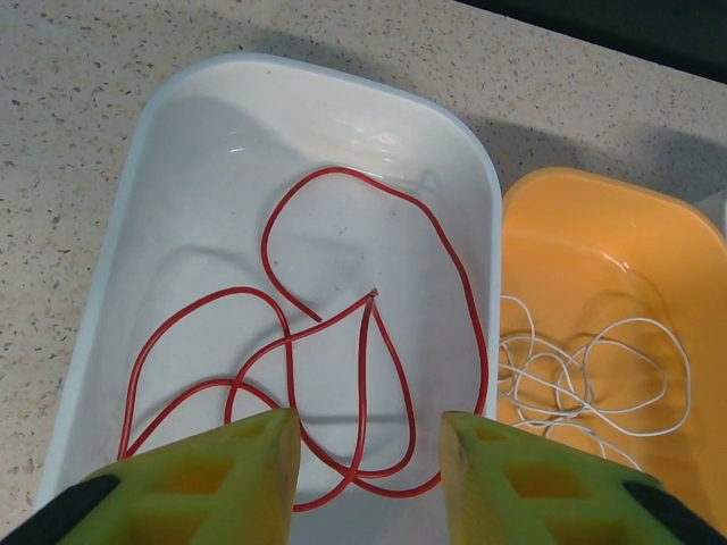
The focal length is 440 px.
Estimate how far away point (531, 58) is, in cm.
33.5
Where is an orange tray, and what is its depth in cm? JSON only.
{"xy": [591, 237], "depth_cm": 28.7}
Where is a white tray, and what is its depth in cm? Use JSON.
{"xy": [340, 125], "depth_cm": 23.2}
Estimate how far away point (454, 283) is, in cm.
23.0
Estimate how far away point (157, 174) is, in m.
0.19
